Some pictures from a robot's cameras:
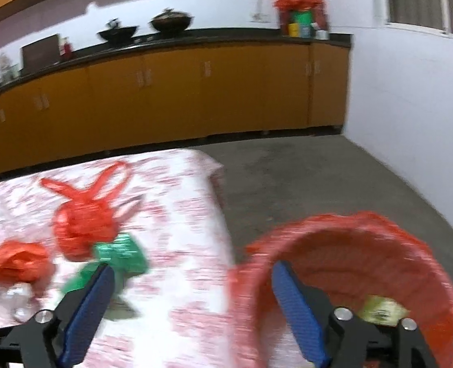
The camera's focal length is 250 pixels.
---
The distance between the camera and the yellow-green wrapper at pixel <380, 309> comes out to 0.3 m.
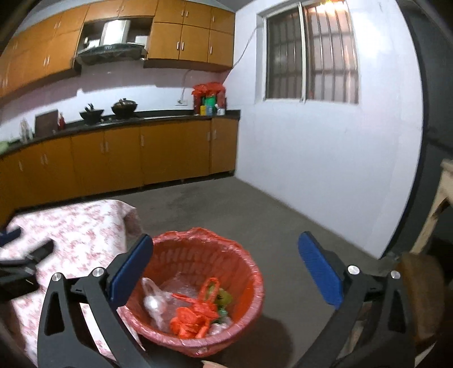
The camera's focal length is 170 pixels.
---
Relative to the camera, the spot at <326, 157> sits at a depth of 1.2 m.
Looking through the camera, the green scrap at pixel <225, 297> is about 0.4 m away.
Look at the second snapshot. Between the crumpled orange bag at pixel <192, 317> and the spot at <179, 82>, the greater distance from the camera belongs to the spot at <179, 82>.
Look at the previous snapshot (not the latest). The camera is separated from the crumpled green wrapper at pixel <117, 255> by 0.2 m.
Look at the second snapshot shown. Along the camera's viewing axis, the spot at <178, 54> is 1.5 m out.
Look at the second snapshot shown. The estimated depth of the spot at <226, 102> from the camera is 2.2 m.
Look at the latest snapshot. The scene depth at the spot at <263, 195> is 1.8 m.
